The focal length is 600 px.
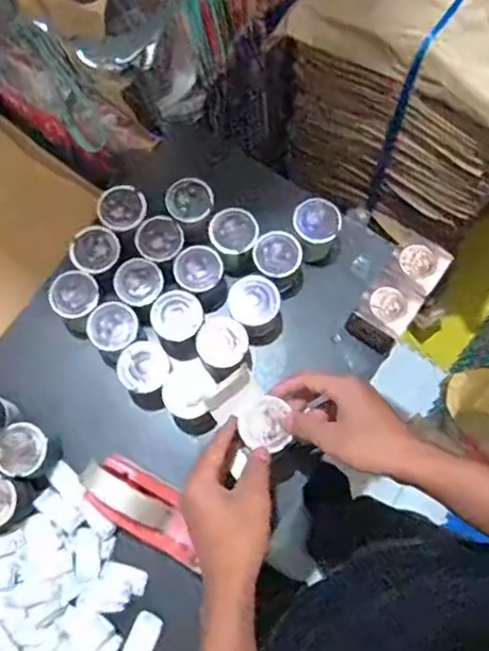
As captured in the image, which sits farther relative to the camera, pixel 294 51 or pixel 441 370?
pixel 441 370

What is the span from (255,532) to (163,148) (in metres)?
0.541

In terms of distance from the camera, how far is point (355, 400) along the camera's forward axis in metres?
0.543

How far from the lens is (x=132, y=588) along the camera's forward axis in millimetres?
650

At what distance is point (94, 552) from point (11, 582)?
89 mm

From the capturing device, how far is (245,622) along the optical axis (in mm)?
470

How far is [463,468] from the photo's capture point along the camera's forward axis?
49.1 centimetres

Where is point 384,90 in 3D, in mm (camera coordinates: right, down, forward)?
(206, -349, 892)

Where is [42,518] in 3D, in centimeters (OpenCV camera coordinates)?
(-22.3, 21.2, 66.2)

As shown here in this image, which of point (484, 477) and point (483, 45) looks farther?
point (483, 45)

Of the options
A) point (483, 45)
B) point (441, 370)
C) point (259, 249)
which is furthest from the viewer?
point (441, 370)

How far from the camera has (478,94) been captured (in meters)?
0.786

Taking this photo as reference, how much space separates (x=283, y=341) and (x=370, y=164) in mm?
472

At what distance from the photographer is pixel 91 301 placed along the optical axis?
2.248 feet

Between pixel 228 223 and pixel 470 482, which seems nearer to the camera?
pixel 470 482

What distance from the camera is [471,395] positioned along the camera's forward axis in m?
1.010

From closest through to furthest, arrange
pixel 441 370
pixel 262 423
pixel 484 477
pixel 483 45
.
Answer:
pixel 484 477
pixel 262 423
pixel 483 45
pixel 441 370

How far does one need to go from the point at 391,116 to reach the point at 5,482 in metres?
0.744

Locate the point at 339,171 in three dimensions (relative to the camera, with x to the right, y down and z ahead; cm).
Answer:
(17.5, -28.7, 111.9)

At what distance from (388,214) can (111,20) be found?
661 millimetres

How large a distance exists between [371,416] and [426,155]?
0.565 metres

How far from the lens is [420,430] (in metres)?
1.290

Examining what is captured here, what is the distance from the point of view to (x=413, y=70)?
2.733 ft
